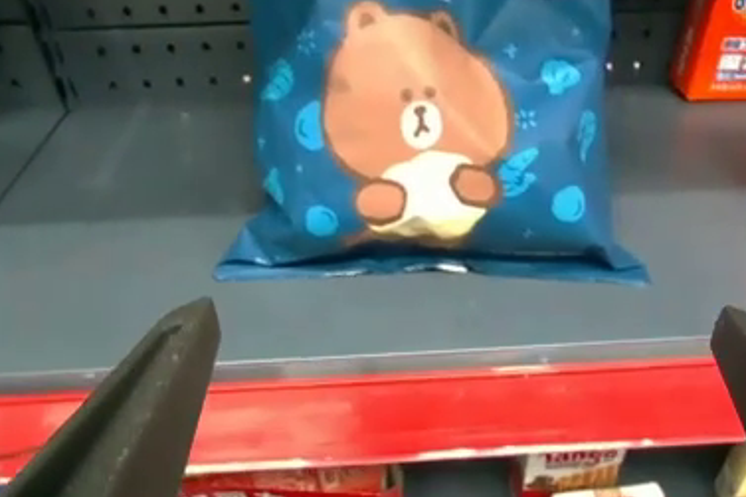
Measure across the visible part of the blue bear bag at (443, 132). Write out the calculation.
Physical size ≈ 15.4 cm
Edge pixels: (255, 131), (601, 134)
Size in pixels = √((601 − 255)² + (134 − 131)²) = 346 px
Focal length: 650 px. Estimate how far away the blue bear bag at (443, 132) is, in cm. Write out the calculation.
Distance from the camera = focal length × physical size ÷ size in pixels = 650 × 15.4 ÷ 346 = 28.9 cm
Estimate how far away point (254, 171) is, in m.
0.396
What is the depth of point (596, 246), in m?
0.298
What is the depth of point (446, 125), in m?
0.266
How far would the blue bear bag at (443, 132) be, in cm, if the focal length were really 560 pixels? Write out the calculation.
Distance from the camera = focal length × physical size ÷ size in pixels = 560 × 15.4 ÷ 346 = 24.9 cm
